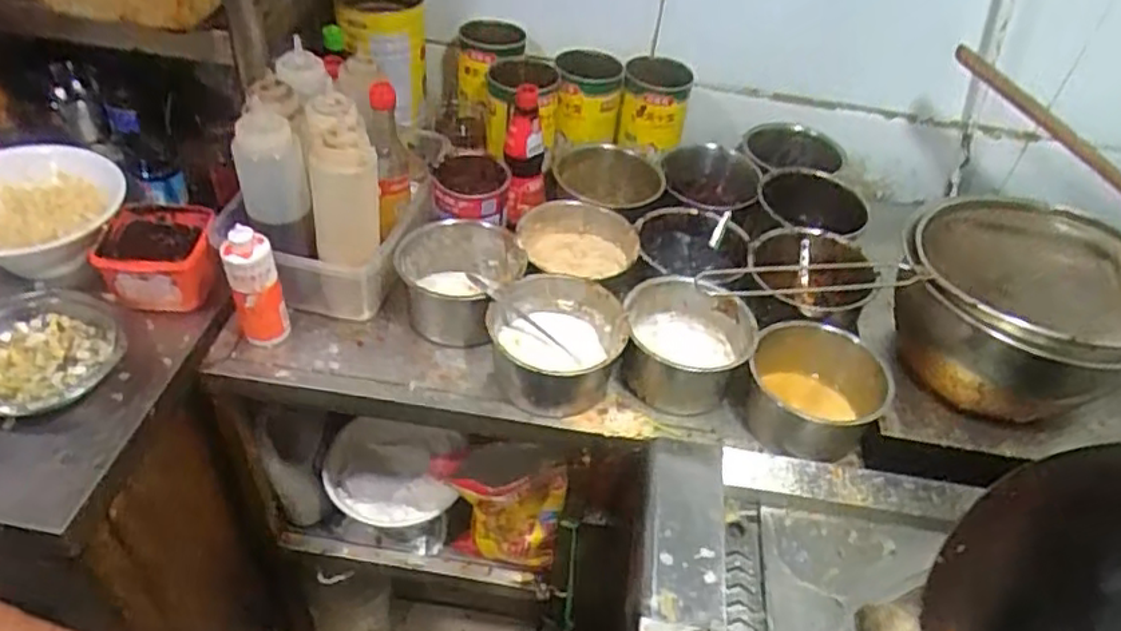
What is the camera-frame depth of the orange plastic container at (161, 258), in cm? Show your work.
Edges: (89, 260), (218, 260)
True size across the view: about 15.3 cm
Apparent size = 218 - 89 = 129 px
Focal length: about 780 px
Distance = focal length * true size / apparent size = 780 * 15.3 / 129 = 92.5 cm
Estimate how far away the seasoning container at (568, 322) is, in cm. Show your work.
Edges: (485, 323), (628, 323)
True size across the view: about 16.5 cm
Apparent size = 628 - 485 = 143 px
Distance = focal length * true size / apparent size = 780 * 16.5 / 143 = 90.0 cm
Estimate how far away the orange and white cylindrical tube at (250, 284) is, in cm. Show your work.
Edges: (238, 223), (272, 345)
True size across the view: about 14.2 cm
Apparent size = sqrt((272 - 238)^2 + (345 - 223)^2) = 127 px
Distance = focal length * true size / apparent size = 780 * 14.2 / 127 = 87.2 cm
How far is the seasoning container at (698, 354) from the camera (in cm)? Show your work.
Edges: (687, 276), (687, 416)
True size across the view: about 16.4 cm
Apparent size = 416 - 276 = 140 px
Distance = focal length * true size / apparent size = 780 * 16.4 / 140 = 91.4 cm
